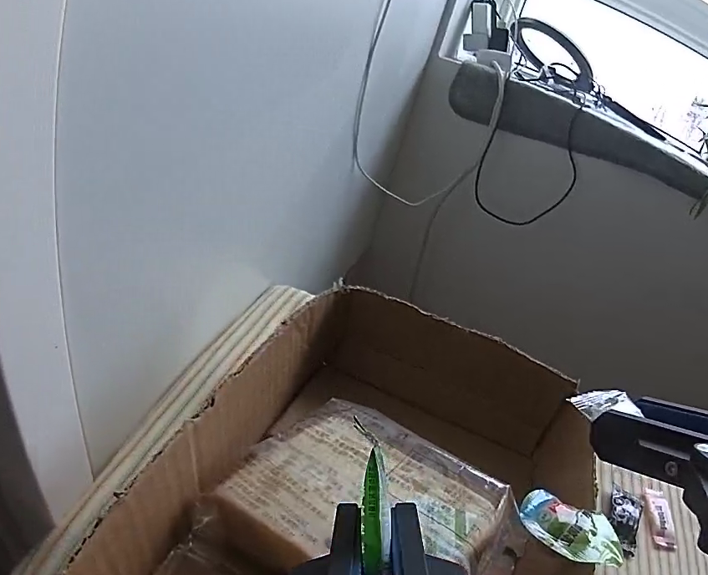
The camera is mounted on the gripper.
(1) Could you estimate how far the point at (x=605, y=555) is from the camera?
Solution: Roughly 168 mm.
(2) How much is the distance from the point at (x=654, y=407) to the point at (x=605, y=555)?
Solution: Roughly 64 mm.
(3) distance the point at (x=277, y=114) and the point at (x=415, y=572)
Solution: Roughly 292 mm.
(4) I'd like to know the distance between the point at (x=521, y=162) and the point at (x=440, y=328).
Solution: Roughly 463 mm.
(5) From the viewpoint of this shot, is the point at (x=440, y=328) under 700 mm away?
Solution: Yep.
